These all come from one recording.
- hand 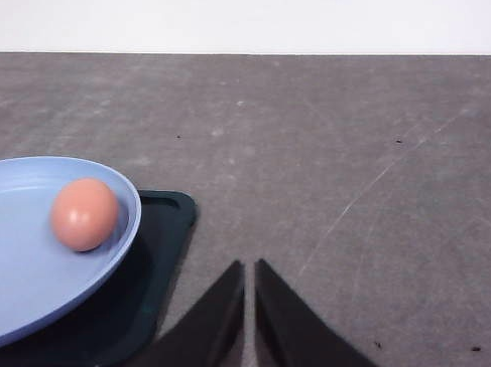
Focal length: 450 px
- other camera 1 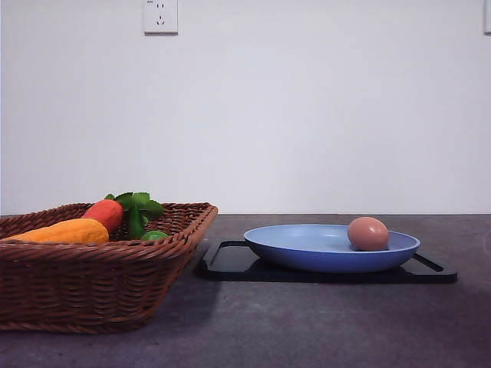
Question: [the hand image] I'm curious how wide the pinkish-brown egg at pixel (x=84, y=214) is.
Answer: Best guess: 45 mm.

